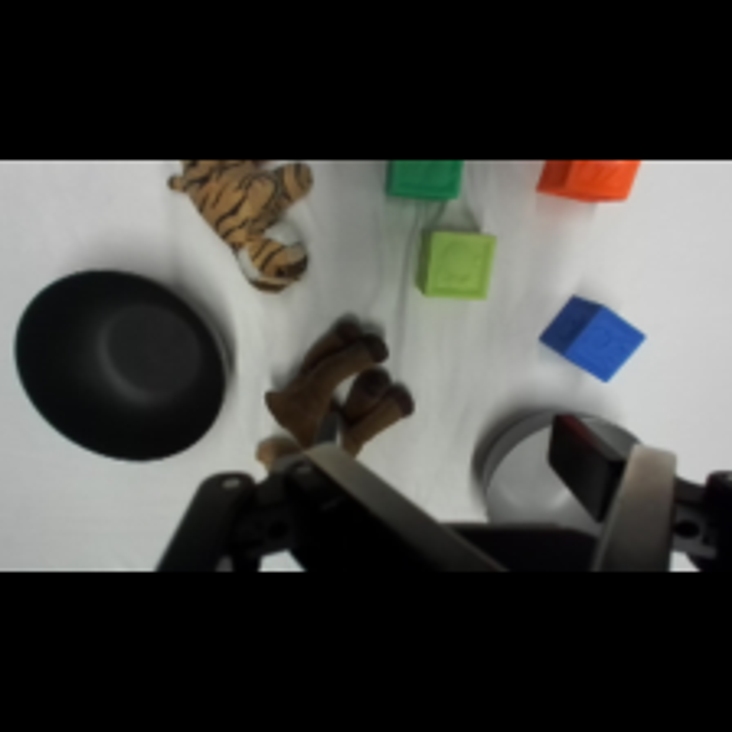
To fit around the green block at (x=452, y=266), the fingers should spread 2.5 inches.
